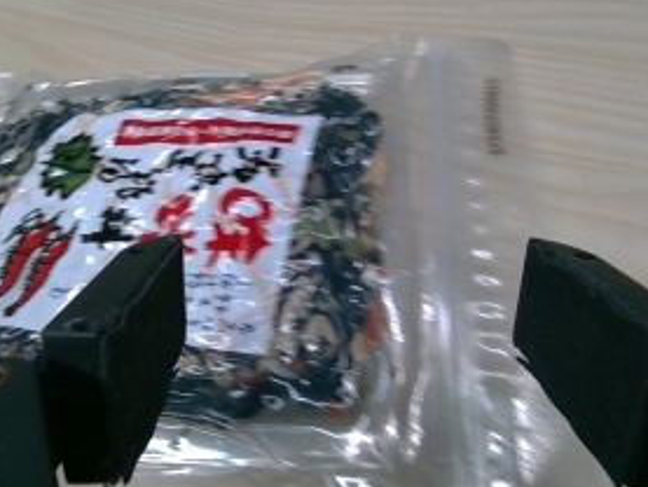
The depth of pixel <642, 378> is 70 mm.
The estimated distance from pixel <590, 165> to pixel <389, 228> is 76 mm.
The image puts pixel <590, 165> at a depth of 182 mm.
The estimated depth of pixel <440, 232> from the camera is 173 mm.
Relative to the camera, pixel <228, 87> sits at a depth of 215 mm.
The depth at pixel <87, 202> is 187 mm.
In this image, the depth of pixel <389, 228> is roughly 173 mm.
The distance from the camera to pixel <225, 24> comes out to 260 mm.
